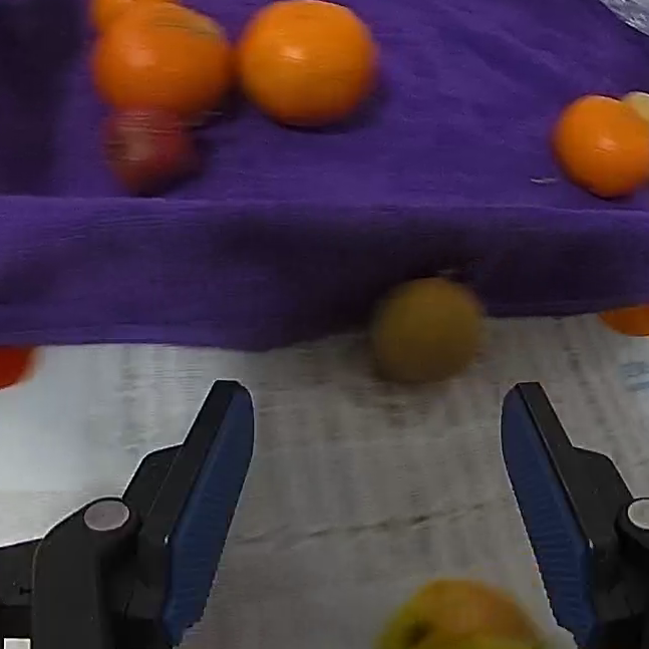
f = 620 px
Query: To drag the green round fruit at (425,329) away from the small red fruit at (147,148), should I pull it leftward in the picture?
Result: no
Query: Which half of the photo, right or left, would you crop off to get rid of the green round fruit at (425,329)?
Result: right
